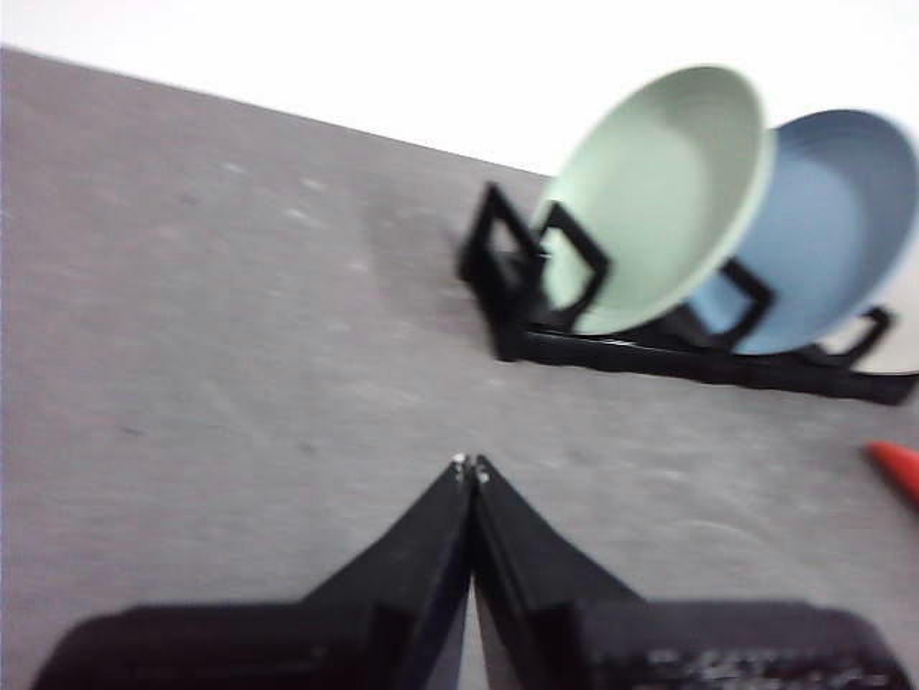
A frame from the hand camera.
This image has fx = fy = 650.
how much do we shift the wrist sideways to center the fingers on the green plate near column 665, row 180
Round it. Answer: 14 cm right.
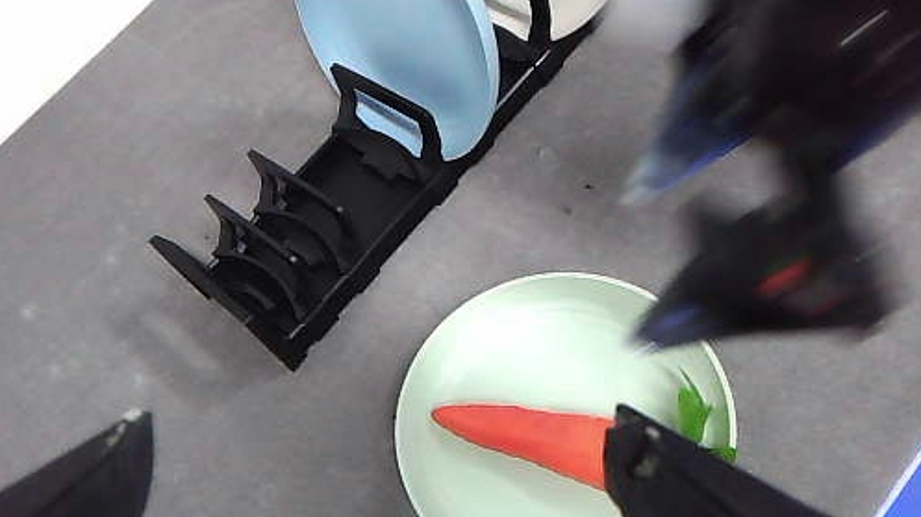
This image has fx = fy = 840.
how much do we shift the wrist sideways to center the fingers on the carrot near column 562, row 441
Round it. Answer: 11 cm right.
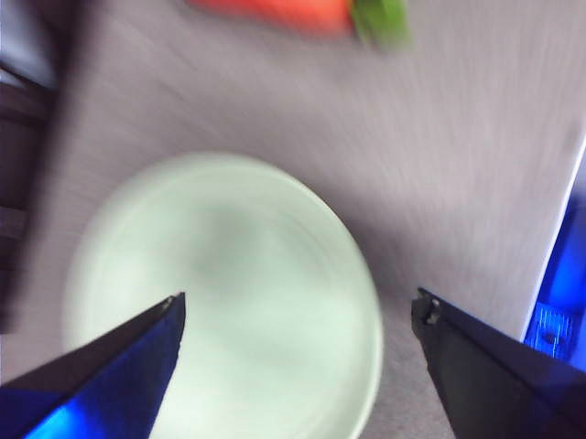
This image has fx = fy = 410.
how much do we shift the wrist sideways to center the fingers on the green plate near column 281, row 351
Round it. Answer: 1 cm left.
